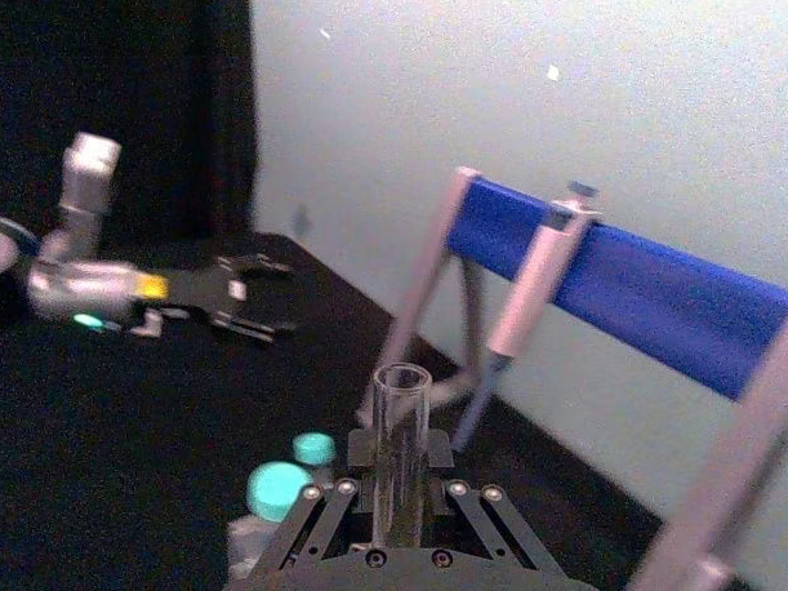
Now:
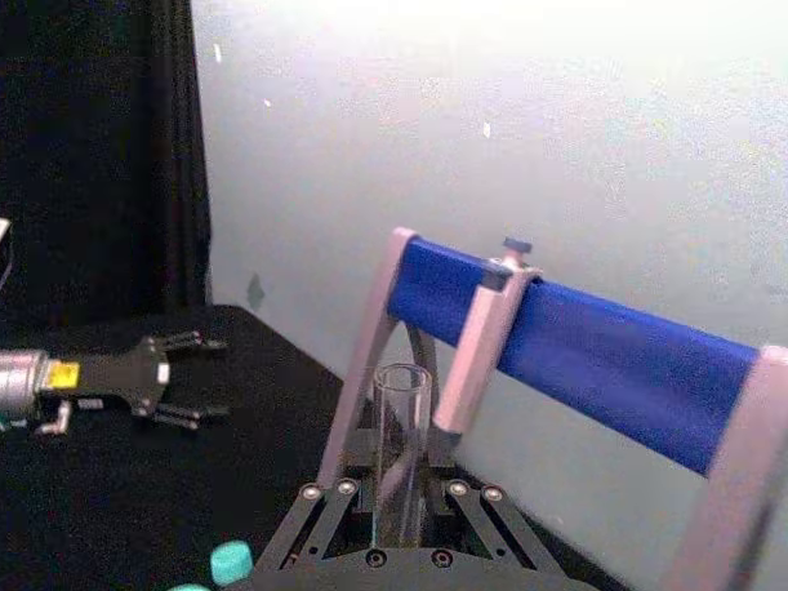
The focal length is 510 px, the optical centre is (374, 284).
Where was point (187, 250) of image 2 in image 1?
[236, 180]
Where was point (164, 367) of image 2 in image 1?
[238, 284]
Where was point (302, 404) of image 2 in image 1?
[350, 330]
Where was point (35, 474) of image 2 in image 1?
[121, 375]
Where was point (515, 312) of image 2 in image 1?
[574, 251]
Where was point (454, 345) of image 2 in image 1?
[510, 278]
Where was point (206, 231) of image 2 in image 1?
[253, 162]
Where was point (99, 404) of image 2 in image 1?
[184, 314]
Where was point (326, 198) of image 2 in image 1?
[381, 134]
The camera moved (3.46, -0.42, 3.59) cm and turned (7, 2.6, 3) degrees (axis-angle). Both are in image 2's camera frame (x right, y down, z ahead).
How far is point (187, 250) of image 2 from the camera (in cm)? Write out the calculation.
In image 1: (236, 180)
Lens distortion: small
With the camera's turn undone = (236, 180) rotated by (-7, -2.6, -3) degrees = (210, 251)
Parallax in x = 210 - 187 = 23 px
Pixels from centre = 210 - 374 = -164 px
Depth = (focal length * move right - pixels from centre * move ahead) / parallax = (510 * 3.46 - (-164) * 3.59) / 23 = (1764.6 - (-588.76)) / 23 = 2353.36 / 23 = 102.3 cm
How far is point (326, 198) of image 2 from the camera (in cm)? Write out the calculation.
In image 1: (381, 134)
Lens distortion: small
With the camera's turn undone = (381, 134) rotated by (-7, -2.6, -3) degrees = (352, 200)
Parallax in x = 352 - 326 = 26 px
Pixels from centre = 352 - 374 = -22 px
Depth = (focal length * move right - pixels from centre * move ahead) / parallax = (510 * 3.46 - (-22) * 3.59) / 26 = (1764.6 - (-78.98)) / 26 = 1843.58 / 26 = 70.9 cm
